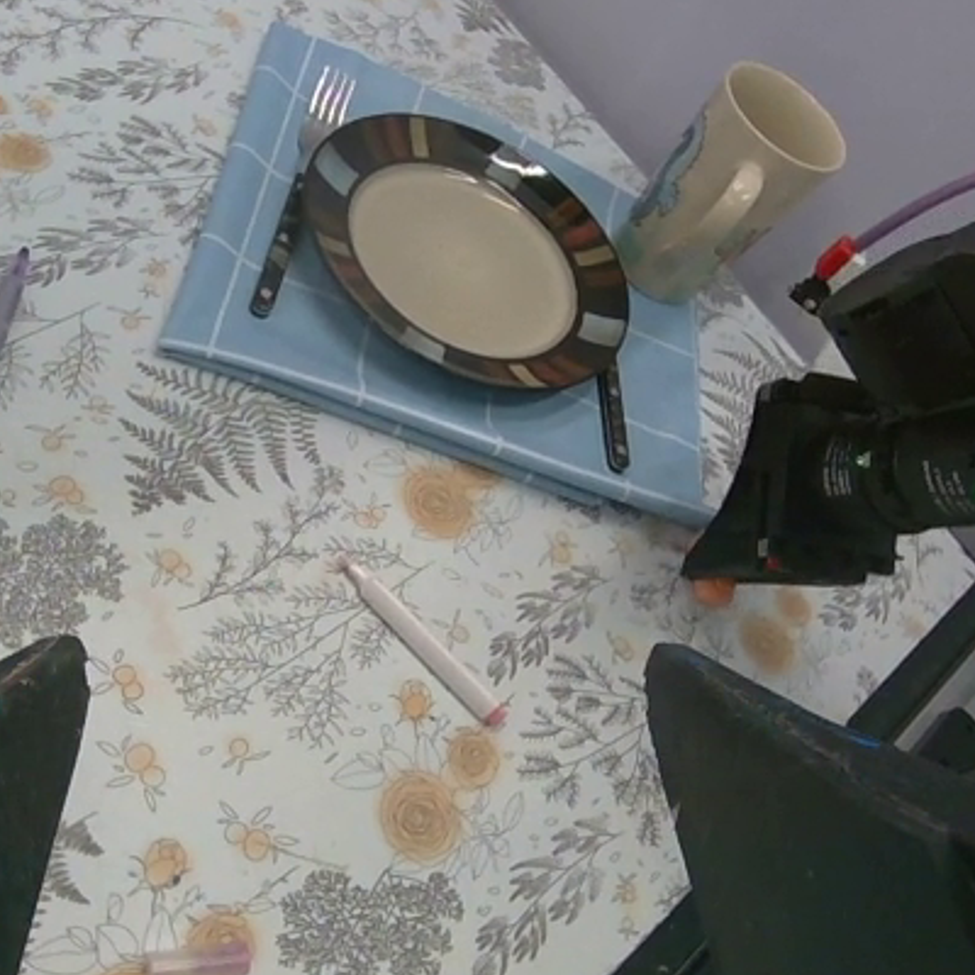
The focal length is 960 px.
Q1. Does a push to the left in the image carry the white pen at pixel (449, 671) away from or toward the purple-grey pen at pixel (6, 305)?
A1. toward

Q2. To drag a selection box from the center of the purple-grey pen at pixel (6, 305) to the center of the white pen at pixel (449, 671) in top-origin pixel coordinates, would the y displacement be negative or positive?
A2. positive

Q3. If the image is covered over from the top downward, is the white pen at pixel (449, 671) hidden before the purple-grey pen at pixel (6, 305)?
A3. no

Q4. Using pixel coordinates with the origin at the top-left corner, does the white pen at pixel (449, 671) have a larger x value than the purple-grey pen at pixel (6, 305)?
A4. yes

